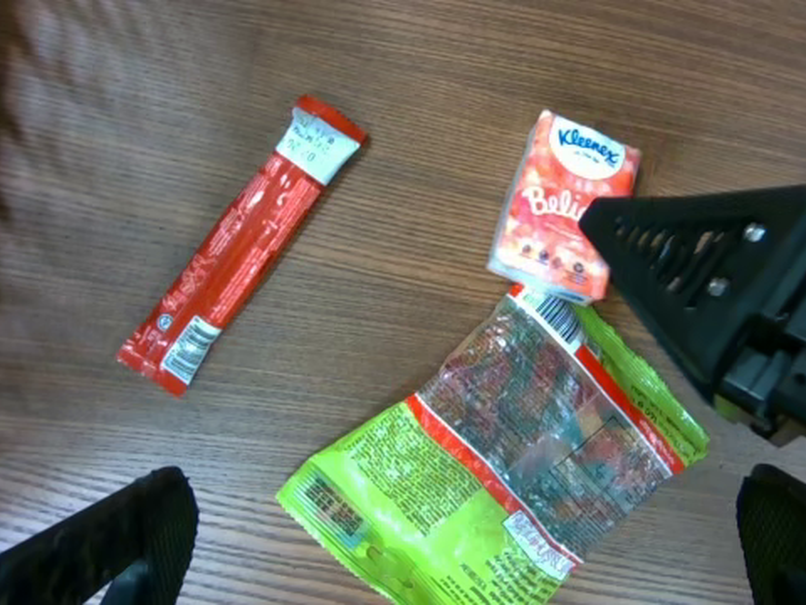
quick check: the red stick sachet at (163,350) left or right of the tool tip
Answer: Left
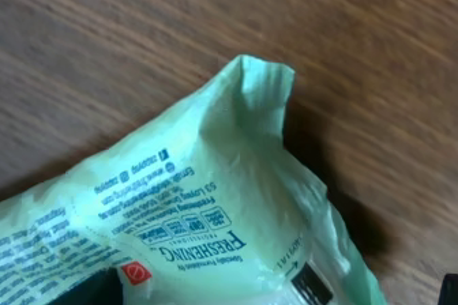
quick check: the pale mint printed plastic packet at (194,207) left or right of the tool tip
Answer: Left
